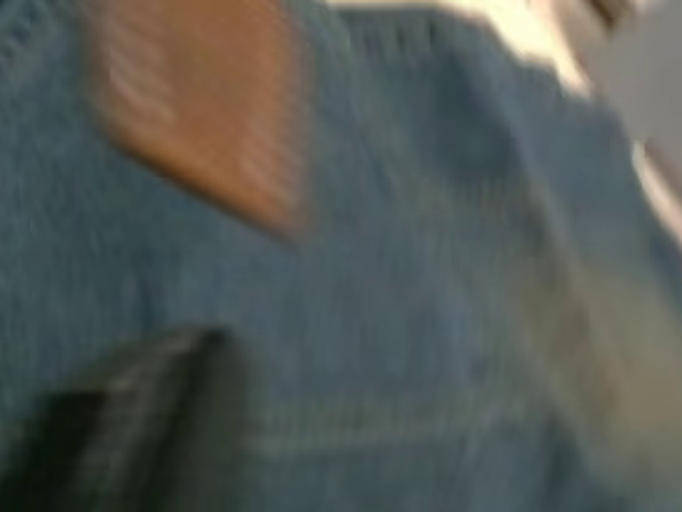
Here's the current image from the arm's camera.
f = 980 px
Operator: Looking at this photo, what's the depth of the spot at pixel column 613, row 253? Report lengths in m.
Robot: 0.464 meters, roughly.
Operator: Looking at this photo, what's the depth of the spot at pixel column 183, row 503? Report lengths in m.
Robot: 0.070 meters, roughly.
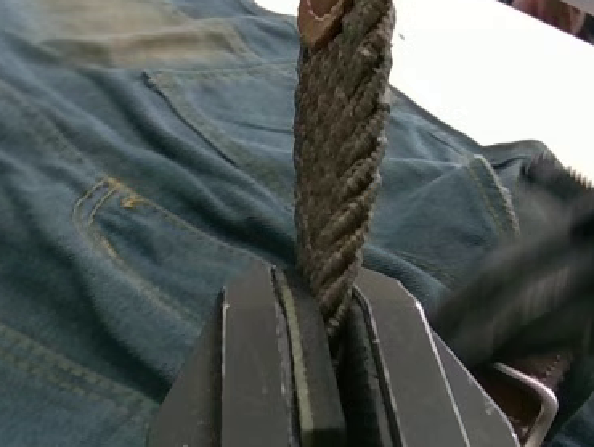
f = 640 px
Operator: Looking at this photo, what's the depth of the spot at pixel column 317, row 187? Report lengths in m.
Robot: 0.084 meters, roughly.
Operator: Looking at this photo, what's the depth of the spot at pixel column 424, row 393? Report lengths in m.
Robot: 0.063 meters, roughly.
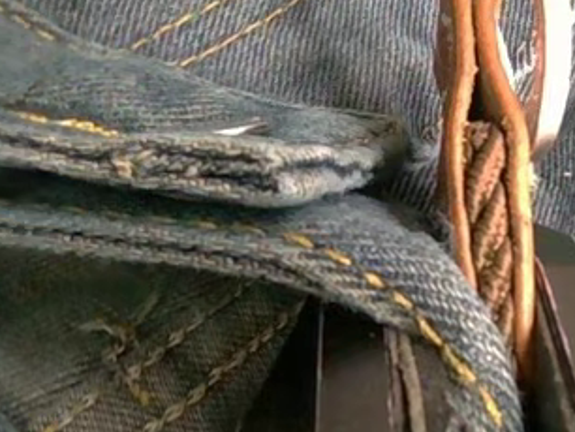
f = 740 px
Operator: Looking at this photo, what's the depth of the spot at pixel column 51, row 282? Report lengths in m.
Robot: 0.088 meters, roughly.
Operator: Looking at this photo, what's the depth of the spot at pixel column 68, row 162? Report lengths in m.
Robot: 0.074 meters, roughly.
